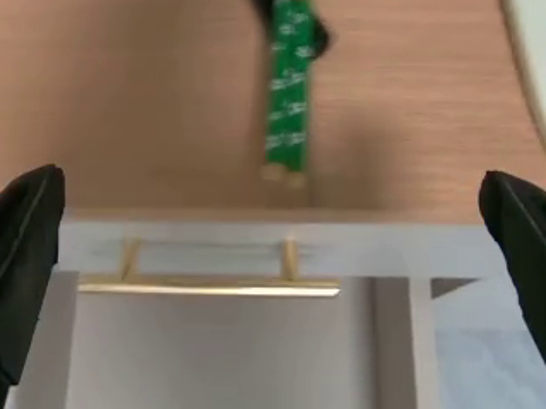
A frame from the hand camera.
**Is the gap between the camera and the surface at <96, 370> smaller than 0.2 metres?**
No

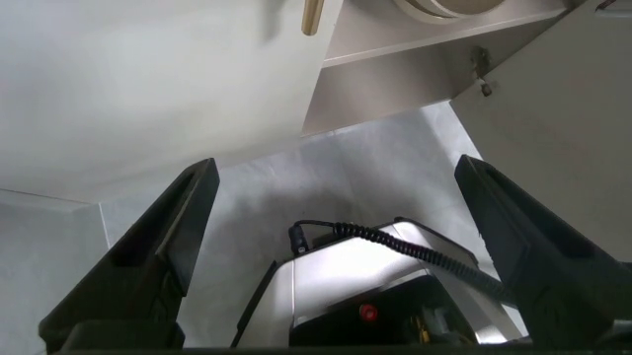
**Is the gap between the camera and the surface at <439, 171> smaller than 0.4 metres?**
No

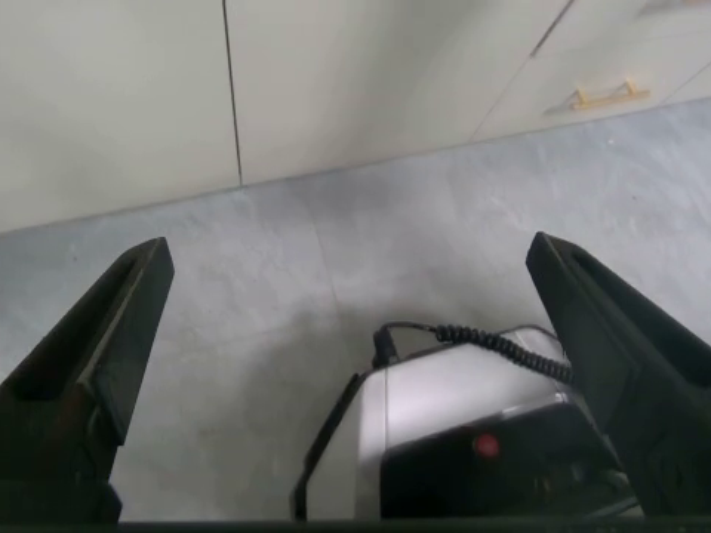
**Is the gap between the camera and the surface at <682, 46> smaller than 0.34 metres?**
No

